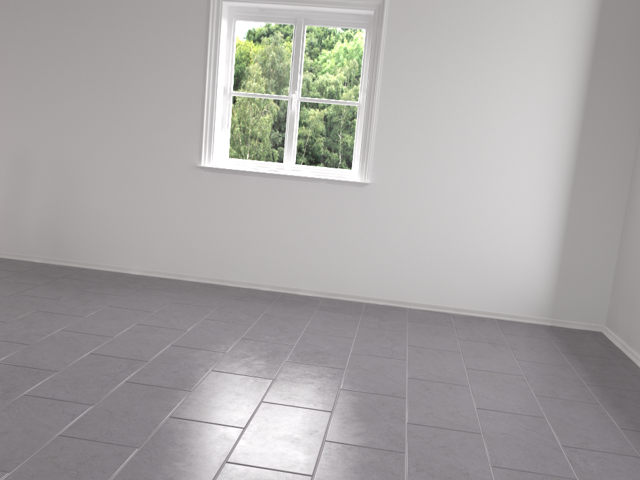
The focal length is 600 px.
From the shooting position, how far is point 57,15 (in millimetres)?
4337

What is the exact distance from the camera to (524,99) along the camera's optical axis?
395 cm

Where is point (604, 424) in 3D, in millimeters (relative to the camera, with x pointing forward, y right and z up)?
(2581, 1234, -802)

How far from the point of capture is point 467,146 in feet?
13.3

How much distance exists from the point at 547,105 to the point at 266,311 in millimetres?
2278

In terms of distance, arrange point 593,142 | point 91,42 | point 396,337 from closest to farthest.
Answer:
point 396,337 < point 593,142 < point 91,42

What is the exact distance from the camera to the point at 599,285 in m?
4.05

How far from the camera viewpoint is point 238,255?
4.39 metres

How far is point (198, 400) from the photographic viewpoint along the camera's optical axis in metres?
2.47

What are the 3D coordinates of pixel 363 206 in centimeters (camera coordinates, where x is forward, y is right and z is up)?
(421, 31, 23)

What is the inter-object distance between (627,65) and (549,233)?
1171mm

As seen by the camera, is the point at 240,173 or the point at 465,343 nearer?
the point at 465,343

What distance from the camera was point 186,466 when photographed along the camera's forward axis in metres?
1.97

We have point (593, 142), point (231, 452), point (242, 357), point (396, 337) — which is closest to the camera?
point (231, 452)

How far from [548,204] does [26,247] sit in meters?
3.86

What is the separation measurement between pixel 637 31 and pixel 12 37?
431 centimetres

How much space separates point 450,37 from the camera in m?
3.97

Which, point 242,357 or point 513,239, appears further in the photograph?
point 513,239

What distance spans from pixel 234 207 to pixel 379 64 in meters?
1.42

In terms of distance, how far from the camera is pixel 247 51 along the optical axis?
438cm

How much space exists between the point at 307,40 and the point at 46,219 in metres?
2.38

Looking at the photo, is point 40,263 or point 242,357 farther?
point 40,263

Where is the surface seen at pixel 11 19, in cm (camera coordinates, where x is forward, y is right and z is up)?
(439, -224, 160)
